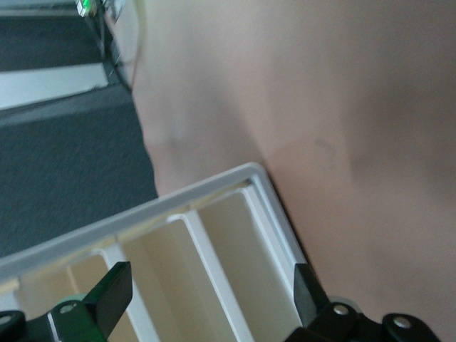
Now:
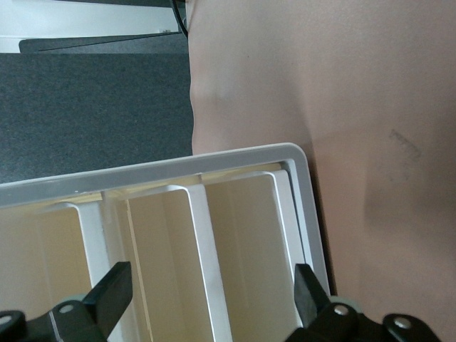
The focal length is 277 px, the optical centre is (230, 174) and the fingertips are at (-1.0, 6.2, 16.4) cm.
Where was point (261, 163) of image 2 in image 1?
[232, 184]
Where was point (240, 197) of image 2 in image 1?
[222, 214]
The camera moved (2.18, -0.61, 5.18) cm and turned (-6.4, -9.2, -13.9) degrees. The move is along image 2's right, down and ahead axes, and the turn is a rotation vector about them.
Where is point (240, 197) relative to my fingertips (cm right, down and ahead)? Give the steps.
In image 1: (222, 214)
Lens distortion: small
Without the rotation = (222, 214) rotated by (6.4, 9.2, 13.9) degrees = (261, 185)
Shift in x = 261 - 240 = 21 px
Pixels from centre = 261 - 230 = 31 px
Depth = (focal length * move right - pixels from centre * move ahead) / shift = (277 * 2.18 - 31 * 5.18) / 21 = (603.86 - 160.58) / 21 = 443.28 / 21 = 21.1 cm
Right of the camera = (x - centre x) * depth / focal length = (240 - 230) * 21.1 / 277 = 0.8 cm
Down from the camera = (y - centre y) * depth / focal length = (197 - 174) * 21.1 / 277 = 1.8 cm
Offset = (right, down, depth) - fingertips = (0.8, 1.8, 21.1) - (-1.0, 6.2, 16.4) = (1.8, -4.4, 4.7) cm
Between the fingers? no
